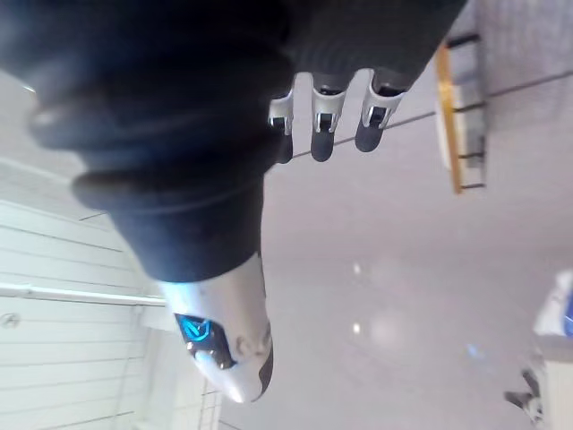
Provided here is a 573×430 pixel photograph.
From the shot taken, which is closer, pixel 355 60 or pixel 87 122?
pixel 87 122

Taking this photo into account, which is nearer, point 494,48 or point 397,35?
point 397,35

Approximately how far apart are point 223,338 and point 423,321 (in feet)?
3.990

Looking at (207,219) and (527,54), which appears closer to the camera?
(207,219)

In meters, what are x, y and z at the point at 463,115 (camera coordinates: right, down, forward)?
(0.291, -0.176, 0.428)

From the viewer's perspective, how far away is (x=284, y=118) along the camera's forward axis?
0.504ft

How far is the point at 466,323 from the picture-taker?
1.020m

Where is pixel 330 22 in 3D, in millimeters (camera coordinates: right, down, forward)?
(11, -44, 59)

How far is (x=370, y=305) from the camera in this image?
118.9cm

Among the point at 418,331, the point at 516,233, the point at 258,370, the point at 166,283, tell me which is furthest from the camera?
the point at 418,331

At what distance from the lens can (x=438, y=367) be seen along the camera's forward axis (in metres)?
1.035

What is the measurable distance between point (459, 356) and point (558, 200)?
66.2 centimetres

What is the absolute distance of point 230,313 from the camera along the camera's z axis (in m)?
0.079

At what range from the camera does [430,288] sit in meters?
1.089

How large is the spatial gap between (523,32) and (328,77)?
35.7 centimetres

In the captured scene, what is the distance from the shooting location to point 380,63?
9.3cm

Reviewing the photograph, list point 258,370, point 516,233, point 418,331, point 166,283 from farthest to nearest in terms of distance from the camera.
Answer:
1. point 418,331
2. point 516,233
3. point 258,370
4. point 166,283

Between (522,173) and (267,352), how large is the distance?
703 mm

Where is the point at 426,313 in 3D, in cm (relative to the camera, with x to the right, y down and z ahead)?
(58.7, 35.0, 108.3)

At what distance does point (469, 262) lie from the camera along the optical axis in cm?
104.4

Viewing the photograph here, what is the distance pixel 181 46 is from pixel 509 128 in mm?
583

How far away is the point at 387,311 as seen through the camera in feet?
3.778

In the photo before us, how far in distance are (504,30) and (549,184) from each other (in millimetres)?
443
